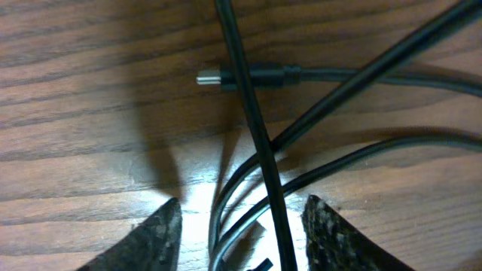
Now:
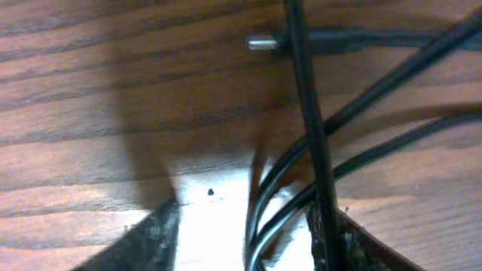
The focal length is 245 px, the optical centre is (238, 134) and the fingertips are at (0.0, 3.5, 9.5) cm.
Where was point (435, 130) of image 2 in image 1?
[377, 151]
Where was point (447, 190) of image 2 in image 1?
[394, 205]
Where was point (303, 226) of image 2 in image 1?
[262, 236]
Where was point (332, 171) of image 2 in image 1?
[282, 184]
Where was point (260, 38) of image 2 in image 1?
[207, 73]
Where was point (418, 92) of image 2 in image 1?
[358, 117]
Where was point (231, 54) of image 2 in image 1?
[187, 85]
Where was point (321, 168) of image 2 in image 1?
[270, 182]
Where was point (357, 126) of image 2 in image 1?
[306, 147]
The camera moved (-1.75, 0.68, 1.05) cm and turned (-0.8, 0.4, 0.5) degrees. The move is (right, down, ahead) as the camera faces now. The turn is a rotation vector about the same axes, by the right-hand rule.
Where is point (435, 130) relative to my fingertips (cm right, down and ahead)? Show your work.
Match in image 1: (377, 151)
Lens distortion: small
Without the rotation = (377, 151) rotated by (0.8, -0.4, -0.5) degrees = (375, 146)
Parallax in x = 375 - 435 = -60 px
Pixels from centre = 375 - 238 = 137 px
Depth = (focal length × move right - pixels from centre × move ahead) / parallax = (245 × (-1.75) - 137 × 1.05) / (-60) = (-428.75 - 143.85) / (-60) = -572.6 / (-60) = 9.5 cm
Right of the camera = (x - centre x) × depth / focal length = (435 - 238) × 9.5 / 245 = 7.6 cm
Down from the camera = (y - centre y) × depth / focal length = (130 - 134) × 9.5 / 245 = -0.2 cm
From the fingertips = (right, down, depth) - fingertips = (7.6, -0.2, 9.5) - (0.0, 3.5, 9.5) = (7.6, -3.7, 0.0) cm
Is that point where the fingertips would close? no
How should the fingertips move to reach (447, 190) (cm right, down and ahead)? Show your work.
Match in image 1: (394, 205)
Lens distortion: small
Without the rotation = (394, 205) rotated by (0.8, -0.4, -0.5) degrees = (392, 200)
Parallax in x = 392 - 447 = -55 px
Pixels from centre = 392 - 238 = 154 px
Depth = (focal length × move right - pixels from centre × move ahead) / parallax = (245 × (-1.75) - 154 × 1.05) / (-55) = (-428.75 - 161.7) / (-55) = -590.45 / (-55) = 10.7 cm
Right of the camera = (x - centre x) × depth / focal length = (447 - 238) × 10.7 / 245 = 9.1 cm
Down from the camera = (y - centre y) × depth / focal length = (190 - 134) × 10.7 / 245 = 2.4 cm
From the fingertips = (right, down, depth) - fingertips = (9.1, 2.4, 10.7) - (0.0, 3.5, 9.5) = (9.1, -1.1, 1.2) cm
Is that point where the fingertips would close? no
